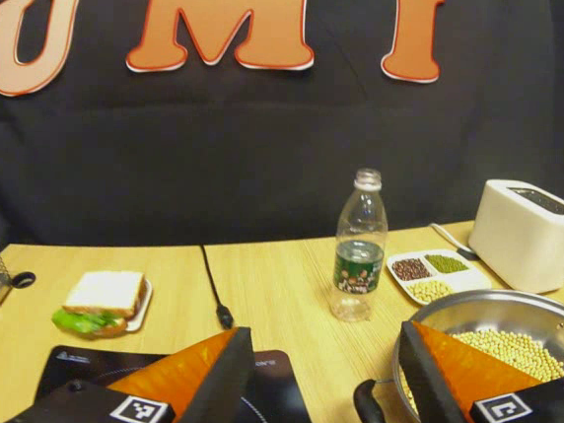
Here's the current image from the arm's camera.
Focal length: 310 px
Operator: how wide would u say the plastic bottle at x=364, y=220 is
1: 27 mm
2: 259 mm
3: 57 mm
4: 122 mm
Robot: 3: 57 mm
